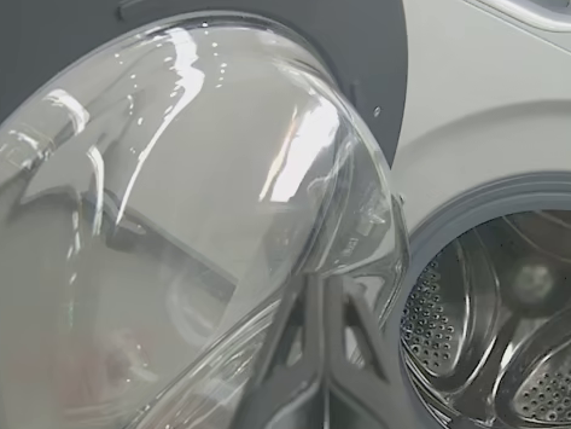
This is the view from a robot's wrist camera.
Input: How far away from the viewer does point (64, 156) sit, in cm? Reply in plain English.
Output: Along the camera's viewing axis, point (64, 156) is 20.3cm out.
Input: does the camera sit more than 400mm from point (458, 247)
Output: Yes.
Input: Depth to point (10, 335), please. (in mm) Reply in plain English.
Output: Looking through the camera, point (10, 335) is about 218mm away.
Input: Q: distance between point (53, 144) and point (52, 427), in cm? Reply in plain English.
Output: The distance separating point (53, 144) and point (52, 427) is roughly 10.5cm.
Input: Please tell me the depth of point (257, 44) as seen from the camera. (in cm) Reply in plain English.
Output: Along the camera's viewing axis, point (257, 44) is 23.9cm out.
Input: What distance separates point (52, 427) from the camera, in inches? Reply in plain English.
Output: The range from the camera to point (52, 427) is 8.8in.
